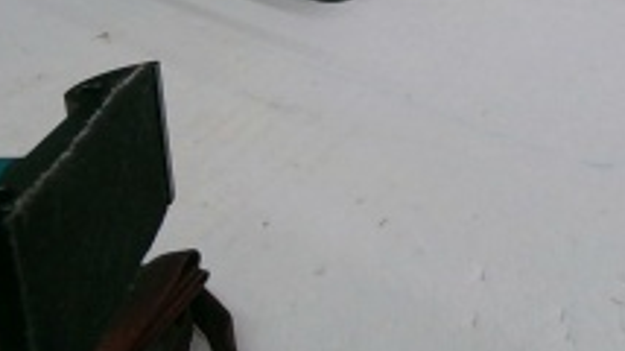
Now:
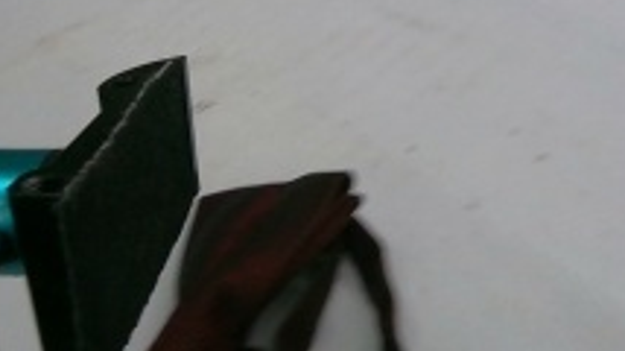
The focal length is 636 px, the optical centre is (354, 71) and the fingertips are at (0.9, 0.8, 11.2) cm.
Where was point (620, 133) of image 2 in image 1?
[455, 194]
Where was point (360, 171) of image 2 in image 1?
[207, 248]
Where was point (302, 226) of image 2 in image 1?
[152, 303]
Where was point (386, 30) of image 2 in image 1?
[248, 114]
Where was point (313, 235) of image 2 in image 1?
[162, 311]
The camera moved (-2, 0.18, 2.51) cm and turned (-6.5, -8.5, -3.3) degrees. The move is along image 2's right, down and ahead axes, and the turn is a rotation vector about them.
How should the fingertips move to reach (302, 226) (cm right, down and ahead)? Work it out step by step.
Same point in image 1: (152, 303)
Lens distortion: small
With the camera's turn undone = (152, 303) rotated by (6.5, 8.5, 3.3) degrees = (247, 209)
Parallax in x = 247 - 302 = -55 px
Pixels from centre = 247 - 354 = -107 px
Depth = (focal length * move right - pixels from centre * move ahead) / parallax = (636 * (-2) - (-107) * 2.51) / (-55) = (-1272 - (-268.57)) / (-55) = -1003.43 / (-55) = 18.2 cm
Right of the camera = (x - centre x) * depth / focal length = (302 - 354) * 18.2 / 636 = -1.5 cm
Down from the camera = (y - centre y) * depth / focal length = (226 - 71) * 18.2 / 636 = 4.4 cm
From the fingertips = (right, down, depth) - fingertips = (-1.5, 4.4, 18.2) - (0.9, 0.8, 11.2) = (-2.4, 3.6, 7.0) cm
Between the fingers? no
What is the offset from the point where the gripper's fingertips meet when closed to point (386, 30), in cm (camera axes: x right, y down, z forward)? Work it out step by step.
Same point in image 1: (248, 114)
Lens distortion: small
With the camera's turn undone = (248, 114) rotated by (6.5, 8.5, 3.3) degrees = (343, 38)
Parallax in x = 343 - 386 = -43 px
Pixels from centre = 343 - 354 = -11 px
Depth = (focal length * move right - pixels from centre * move ahead) / parallax = (636 * (-2) - (-11) * 2.51) / (-43) = (-1272 - (-27.61)) / (-43) = -1244.39 / (-43) = 28.9 cm
Right of the camera = (x - centre x) * depth / focal length = (386 - 354) * 28.9 / 636 = 1.5 cm
Down from the camera = (y - centre y) * depth / focal length = (30 - 71) * 28.9 / 636 = -1.9 cm
From the fingertips = (right, down, depth) - fingertips = (1.5, -1.9, 28.9) - (0.9, 0.8, 11.2) = (0.6, -2.7, 17.7) cm
Between the fingers? no
